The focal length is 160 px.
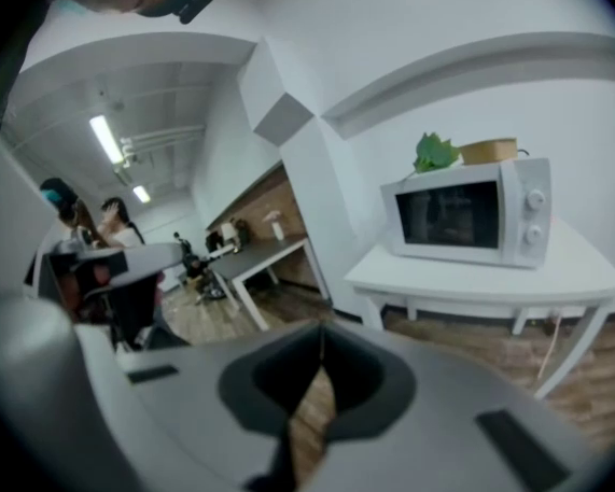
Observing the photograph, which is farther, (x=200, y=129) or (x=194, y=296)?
(x=194, y=296)

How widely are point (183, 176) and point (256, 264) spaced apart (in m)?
4.835

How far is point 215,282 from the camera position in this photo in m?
2.956

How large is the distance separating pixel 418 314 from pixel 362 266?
889mm

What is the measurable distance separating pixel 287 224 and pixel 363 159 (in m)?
1.064

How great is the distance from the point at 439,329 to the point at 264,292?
2.210m

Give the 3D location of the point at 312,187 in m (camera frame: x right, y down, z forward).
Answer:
(0.031, -0.365, 0.974)

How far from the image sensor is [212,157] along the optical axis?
2167mm

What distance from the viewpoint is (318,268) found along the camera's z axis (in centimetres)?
160.7

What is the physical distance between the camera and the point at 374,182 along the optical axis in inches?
33.81

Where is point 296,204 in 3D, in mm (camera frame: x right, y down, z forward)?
(-102, -388, 1462)

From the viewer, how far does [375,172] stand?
828 millimetres

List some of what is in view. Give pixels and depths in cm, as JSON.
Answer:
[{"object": "green plant", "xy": [433, 153], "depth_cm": 37.5}, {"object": "microwave", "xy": [469, 216], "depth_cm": 26.8}]

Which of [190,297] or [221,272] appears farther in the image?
[190,297]

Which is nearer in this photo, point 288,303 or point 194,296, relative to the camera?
point 288,303

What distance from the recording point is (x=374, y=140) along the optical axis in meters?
0.744

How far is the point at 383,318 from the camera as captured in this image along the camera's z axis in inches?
45.12

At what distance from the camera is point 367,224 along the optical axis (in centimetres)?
97.8
